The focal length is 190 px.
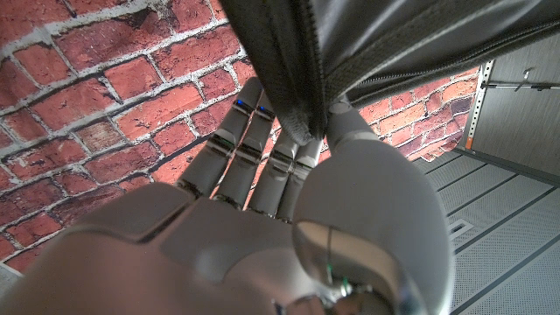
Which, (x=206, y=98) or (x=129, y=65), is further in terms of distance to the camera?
(x=206, y=98)

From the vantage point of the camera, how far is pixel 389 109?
0.70 m

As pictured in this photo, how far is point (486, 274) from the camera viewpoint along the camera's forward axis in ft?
3.57

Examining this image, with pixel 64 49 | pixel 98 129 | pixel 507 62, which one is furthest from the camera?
pixel 507 62

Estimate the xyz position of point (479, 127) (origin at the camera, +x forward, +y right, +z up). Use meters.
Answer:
(1.715, 1.723, 0.302)

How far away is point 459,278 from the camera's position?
110.5cm

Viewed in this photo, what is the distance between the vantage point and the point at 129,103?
416 millimetres

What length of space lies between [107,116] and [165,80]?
139 millimetres

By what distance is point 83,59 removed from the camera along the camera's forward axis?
36.5cm

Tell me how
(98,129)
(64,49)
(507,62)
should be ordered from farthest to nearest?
(507,62)
(98,129)
(64,49)

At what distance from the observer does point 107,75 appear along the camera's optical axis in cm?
38.5

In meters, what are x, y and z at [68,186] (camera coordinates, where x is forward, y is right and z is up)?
(0.488, -0.538, -0.052)

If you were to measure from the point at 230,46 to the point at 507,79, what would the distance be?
2.08m

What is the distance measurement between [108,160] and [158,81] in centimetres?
21.6

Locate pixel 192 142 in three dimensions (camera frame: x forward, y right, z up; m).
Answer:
(0.512, -0.240, 0.054)

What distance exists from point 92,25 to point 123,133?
0.19 metres

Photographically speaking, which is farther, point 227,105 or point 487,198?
point 487,198

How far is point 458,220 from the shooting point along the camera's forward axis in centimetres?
137.1

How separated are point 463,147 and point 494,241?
99.9 centimetres

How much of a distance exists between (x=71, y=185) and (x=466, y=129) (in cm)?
262.7

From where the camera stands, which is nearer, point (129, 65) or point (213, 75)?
point (129, 65)

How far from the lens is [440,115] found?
0.78m

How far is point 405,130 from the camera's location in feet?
2.48
